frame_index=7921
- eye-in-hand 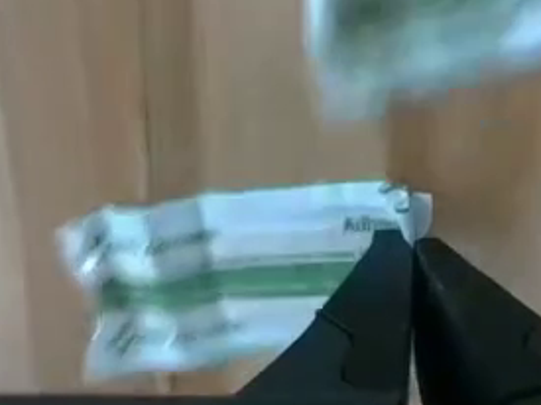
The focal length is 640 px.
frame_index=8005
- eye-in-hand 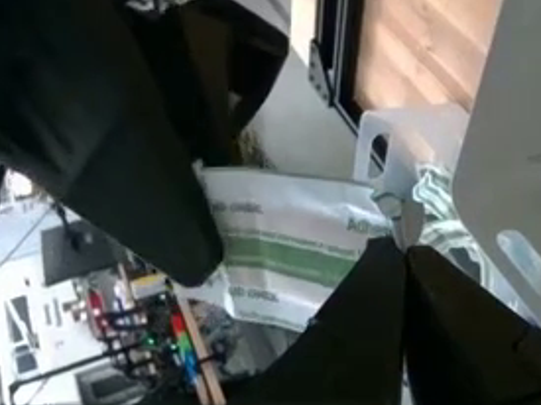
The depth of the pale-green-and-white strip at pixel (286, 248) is 129 mm.
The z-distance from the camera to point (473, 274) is 515 mm.
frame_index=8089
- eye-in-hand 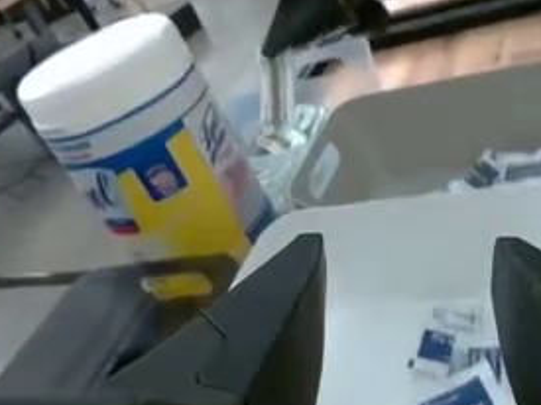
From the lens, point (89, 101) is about 373 mm away.
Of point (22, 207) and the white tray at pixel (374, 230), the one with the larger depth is point (22, 207).
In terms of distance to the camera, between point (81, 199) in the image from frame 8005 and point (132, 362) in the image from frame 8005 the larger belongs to point (132, 362) in the image from frame 8005.
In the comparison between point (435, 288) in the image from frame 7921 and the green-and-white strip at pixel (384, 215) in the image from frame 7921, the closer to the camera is point (435, 288) in the image from frame 7921.
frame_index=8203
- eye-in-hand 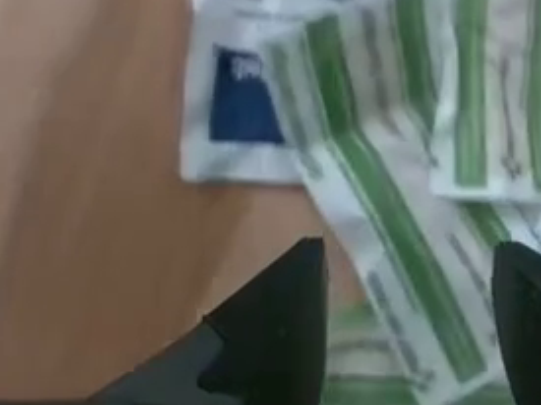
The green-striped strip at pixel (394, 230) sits 128 mm from the camera.
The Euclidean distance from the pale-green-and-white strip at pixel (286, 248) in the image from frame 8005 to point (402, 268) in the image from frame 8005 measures 42 mm.
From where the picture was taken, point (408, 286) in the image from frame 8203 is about 129 mm away.
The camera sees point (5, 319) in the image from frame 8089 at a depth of 2503 mm.
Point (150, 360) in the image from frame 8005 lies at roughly 4048 mm from the camera.
